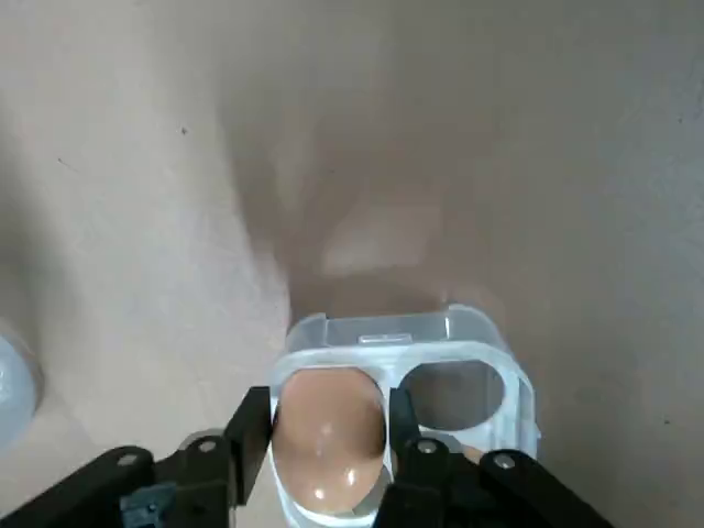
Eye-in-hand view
How much should the hand move in the plane perpendicular to the gripper's axis to point right at the egg carton located at column 387, row 345?
1) right by 0.8 inches; down by 0.9 inches 2) left by 0.8 inches; up by 0.9 inches 3) right by 0.8 inches; up by 0.9 inches 4) left by 0.8 inches; down by 0.9 inches
-> 3) right by 0.8 inches; up by 0.9 inches
